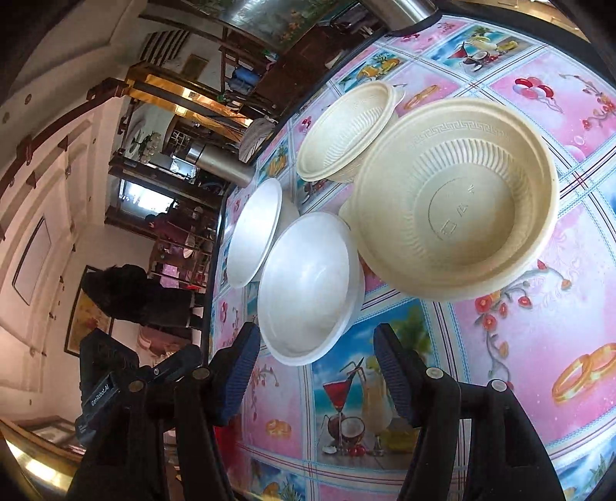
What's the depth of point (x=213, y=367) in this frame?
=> 79 millimeters
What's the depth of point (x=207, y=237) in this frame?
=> 3147 millimeters
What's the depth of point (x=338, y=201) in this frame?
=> 245 millimeters
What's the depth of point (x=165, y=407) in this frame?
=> 61 millimeters
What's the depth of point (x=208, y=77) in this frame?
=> 2910 millimeters
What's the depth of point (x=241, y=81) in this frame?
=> 2192 millimeters
